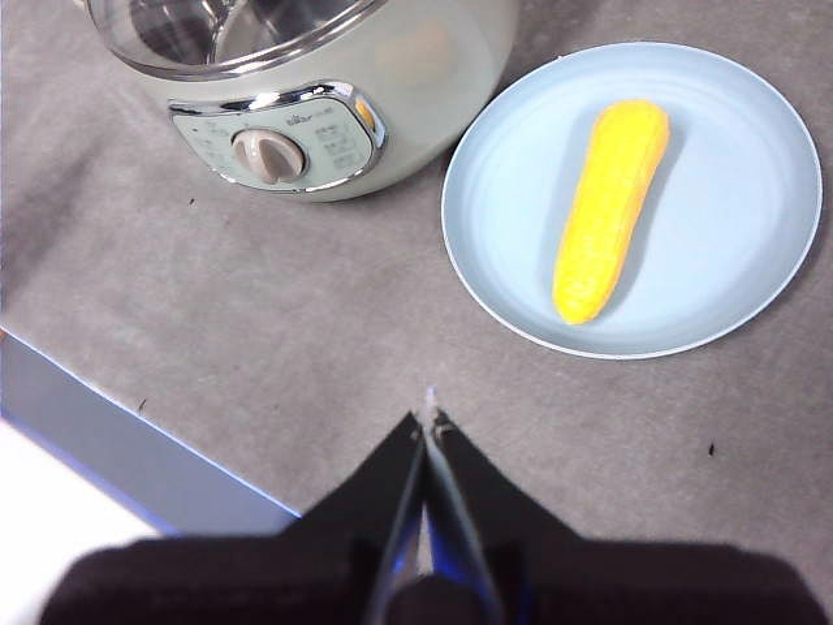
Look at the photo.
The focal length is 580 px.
the depth at the corn? Report lengths in centimetres. Use a full sentence.
Looking through the camera, the corn is about 32.0 cm away.
How wide is the corn, so I know how far to open the claw? Report lengths in centimetres. Use a full sentence.
From the image, the width of the corn is estimated at 3.3 cm.
Along the viewing direction, how far away is the plate? Report lengths in centimetres. Use a full sentence.
The camera sees the plate at a depth of 32.3 cm.
How long is the corn in reality? Report lengths in centimetres. Use a full sentence.
The longest side of the corn is approximately 13.1 cm.
Could you estimate how far the lid at (177,39) is from the camera? Report lengths in centimetres. Use a full sentence.
The depth of the lid at (177,39) is 38.4 cm.
